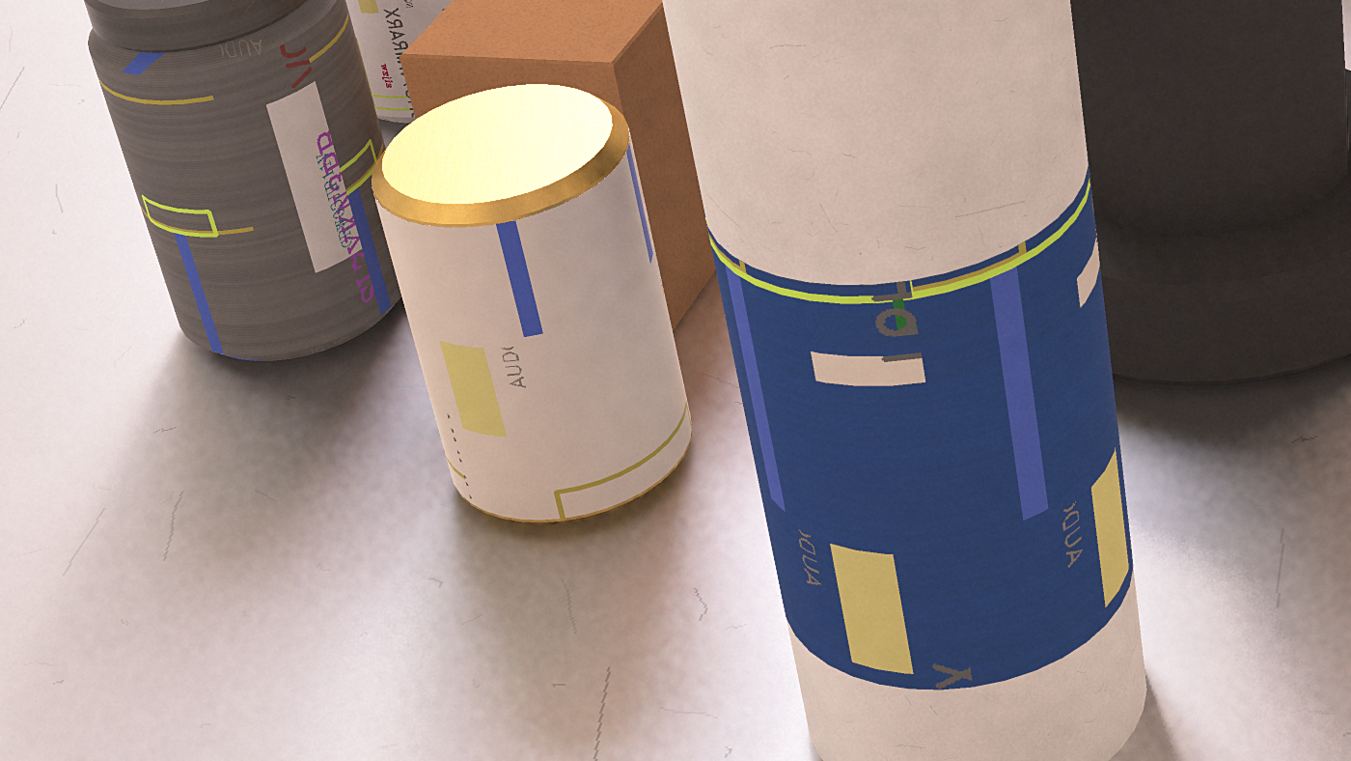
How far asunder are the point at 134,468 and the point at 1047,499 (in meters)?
0.352

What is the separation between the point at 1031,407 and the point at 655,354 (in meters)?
0.197

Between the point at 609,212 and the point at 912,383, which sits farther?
the point at 609,212

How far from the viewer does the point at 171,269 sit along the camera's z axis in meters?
0.913

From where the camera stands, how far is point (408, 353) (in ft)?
2.991

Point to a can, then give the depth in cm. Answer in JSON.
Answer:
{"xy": [536, 301], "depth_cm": 77.1}

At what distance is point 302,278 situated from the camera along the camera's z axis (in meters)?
0.901

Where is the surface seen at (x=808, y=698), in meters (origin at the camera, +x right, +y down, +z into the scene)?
(0.033, 0.080, 0.704)

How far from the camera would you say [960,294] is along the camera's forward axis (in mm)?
606

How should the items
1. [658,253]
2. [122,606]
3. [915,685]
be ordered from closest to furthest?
[915,685] < [122,606] < [658,253]

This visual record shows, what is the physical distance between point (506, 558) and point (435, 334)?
0.230 ft

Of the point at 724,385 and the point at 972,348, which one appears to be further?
the point at 724,385

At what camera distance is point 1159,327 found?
807mm

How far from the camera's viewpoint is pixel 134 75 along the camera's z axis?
2.834 ft

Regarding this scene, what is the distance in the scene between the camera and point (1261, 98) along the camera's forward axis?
79.5 centimetres

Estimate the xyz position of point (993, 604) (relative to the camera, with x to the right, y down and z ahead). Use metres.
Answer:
(0.074, 0.052, 0.652)

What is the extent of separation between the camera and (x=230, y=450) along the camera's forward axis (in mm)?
883

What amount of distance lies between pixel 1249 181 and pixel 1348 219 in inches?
1.25
